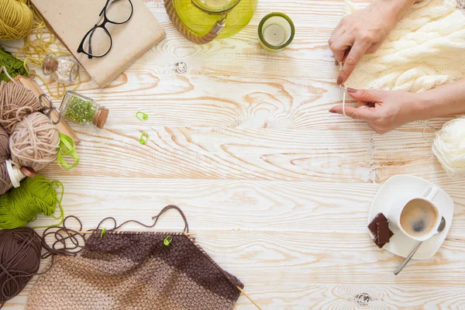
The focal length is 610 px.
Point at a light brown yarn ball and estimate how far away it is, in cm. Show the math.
Location: (34, 142)
Edges: (29, 167), (41, 113)
Apparent size = √((41 − 29)² + (167 − 113)²) = 55 px
True size ≈ 8.4 cm
Depth = focal length × true size ÷ apparent size = 610 × 8.4 ÷ 55 = 93.2 cm
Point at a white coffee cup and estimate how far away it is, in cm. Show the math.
Location: (419, 210)
Edges: (398, 229), (439, 191)
Apparent size = √((439 − 398)² + (229 − 191)²) = 56 px
True size ≈ 9.1 cm
Depth = focal length × true size ÷ apparent size = 610 × 9.1 ÷ 56 = 99.1 cm
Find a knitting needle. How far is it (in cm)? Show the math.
Location: (91, 232)
Edges: (67, 231), (194, 234)
Apparent size = √((194 − 67)² + (234 − 231)²) = 127 px
True size ≈ 21.1 cm
Depth = focal length × true size ÷ apparent size = 610 × 21.1 ÷ 127 = 101.3 cm
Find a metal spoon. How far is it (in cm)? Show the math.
Location: (418, 247)
Edges: (394, 274), (445, 218)
Apparent size = √((445 − 394)² + (274 − 218)²) = 76 px
True size ≈ 12.7 cm
Depth = focal length × true size ÷ apparent size = 610 × 12.7 ÷ 76 = 101.9 cm
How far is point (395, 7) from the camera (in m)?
0.99
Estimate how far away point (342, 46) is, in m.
1.00
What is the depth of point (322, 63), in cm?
104.3
